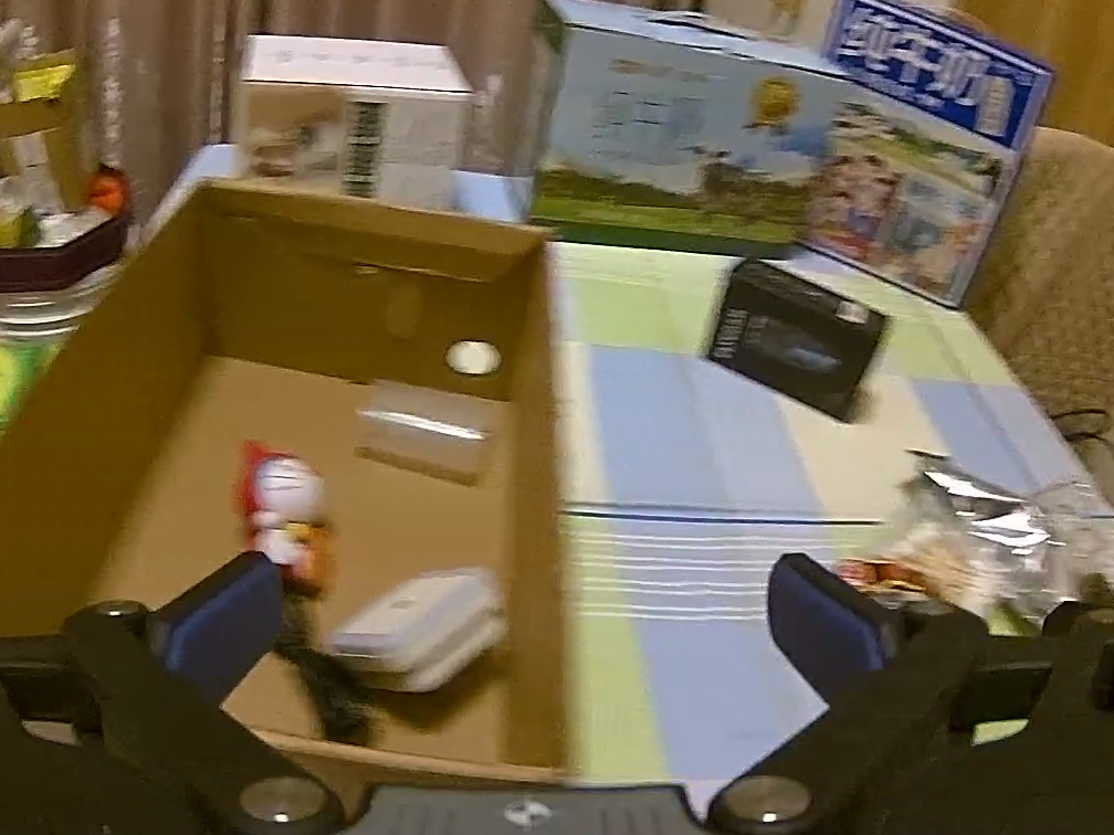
Q: How much jaw opening does the black box @ <808, 342> require?
[A] 55 mm
[B] 83 mm
A: B
Q: From the camera, how far is the black box @ <808, 342>?
[A] 380 mm
[B] 572 mm
A: B
